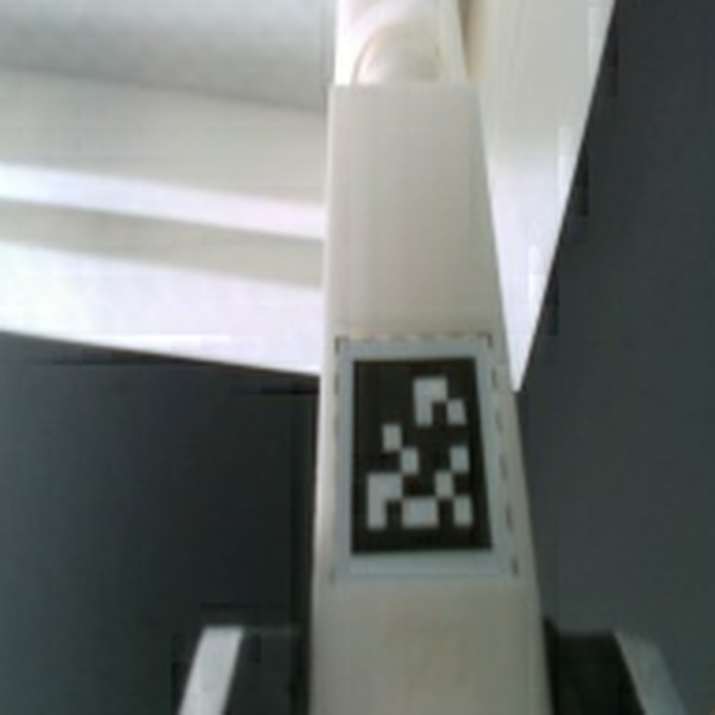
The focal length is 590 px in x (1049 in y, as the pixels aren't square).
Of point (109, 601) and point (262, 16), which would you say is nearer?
point (262, 16)

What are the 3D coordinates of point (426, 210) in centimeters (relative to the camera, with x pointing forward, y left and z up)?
(9.4, -1.1, 1.3)

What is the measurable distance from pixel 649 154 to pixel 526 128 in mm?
60

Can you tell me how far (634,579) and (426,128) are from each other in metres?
0.229

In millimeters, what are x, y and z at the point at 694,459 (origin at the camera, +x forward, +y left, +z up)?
(240, -141, -24)

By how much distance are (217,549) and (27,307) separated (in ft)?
0.393

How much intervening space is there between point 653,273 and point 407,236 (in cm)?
14.4

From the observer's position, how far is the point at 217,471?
0.828ft

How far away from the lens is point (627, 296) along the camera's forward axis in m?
0.205

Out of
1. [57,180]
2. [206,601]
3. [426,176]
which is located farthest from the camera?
[206,601]

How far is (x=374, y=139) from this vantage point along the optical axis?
100 millimetres

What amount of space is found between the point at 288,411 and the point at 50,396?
92 mm

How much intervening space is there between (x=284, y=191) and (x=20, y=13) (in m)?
0.077

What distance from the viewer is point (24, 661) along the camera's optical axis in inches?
12.71

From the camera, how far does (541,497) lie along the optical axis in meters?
0.253

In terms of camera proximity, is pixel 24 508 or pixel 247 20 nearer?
pixel 247 20

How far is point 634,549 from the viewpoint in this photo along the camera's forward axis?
0.876 feet

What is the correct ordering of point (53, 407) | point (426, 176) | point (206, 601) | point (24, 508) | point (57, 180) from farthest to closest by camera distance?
1. point (206, 601)
2. point (24, 508)
3. point (53, 407)
4. point (57, 180)
5. point (426, 176)

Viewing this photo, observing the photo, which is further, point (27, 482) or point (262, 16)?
point (27, 482)

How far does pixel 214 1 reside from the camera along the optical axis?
163 mm

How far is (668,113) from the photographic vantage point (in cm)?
17.5

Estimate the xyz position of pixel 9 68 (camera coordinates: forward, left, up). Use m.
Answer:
(0.172, 0.099, 0.046)

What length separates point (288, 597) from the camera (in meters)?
0.291
